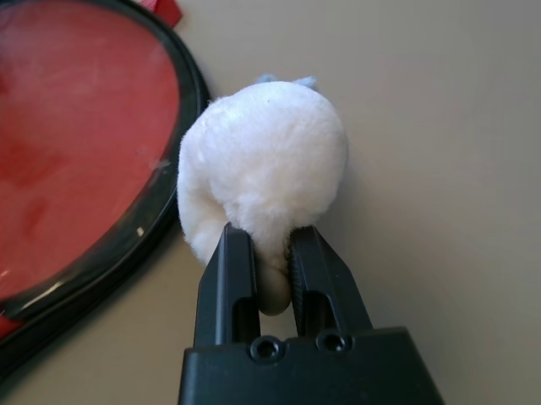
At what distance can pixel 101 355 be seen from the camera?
0.156 meters

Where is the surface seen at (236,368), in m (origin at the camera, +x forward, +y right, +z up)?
(0.061, -0.005, -0.031)

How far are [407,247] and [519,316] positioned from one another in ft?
0.187

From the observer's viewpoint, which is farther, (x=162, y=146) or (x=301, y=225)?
(x=162, y=146)

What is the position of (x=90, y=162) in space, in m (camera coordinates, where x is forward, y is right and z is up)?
(0.177, -0.094, 0.021)

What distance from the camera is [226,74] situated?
18.9 cm

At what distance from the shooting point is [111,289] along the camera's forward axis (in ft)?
0.534

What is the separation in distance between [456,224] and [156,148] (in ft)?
0.515

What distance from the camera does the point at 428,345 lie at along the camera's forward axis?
0.485 feet

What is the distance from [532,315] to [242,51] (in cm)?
19.6

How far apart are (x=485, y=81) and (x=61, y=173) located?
0.753ft

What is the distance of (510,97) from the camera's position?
171 millimetres

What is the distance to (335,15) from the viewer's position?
0.185 metres

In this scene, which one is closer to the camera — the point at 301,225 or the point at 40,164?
the point at 301,225

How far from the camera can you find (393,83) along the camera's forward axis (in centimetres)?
17.6

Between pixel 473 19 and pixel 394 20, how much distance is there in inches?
1.68

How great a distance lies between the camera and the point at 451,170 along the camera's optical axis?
0.165m

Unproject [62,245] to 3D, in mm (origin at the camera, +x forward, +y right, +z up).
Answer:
(164, -101, -22)

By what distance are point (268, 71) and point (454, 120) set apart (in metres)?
0.102

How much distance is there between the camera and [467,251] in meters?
0.156
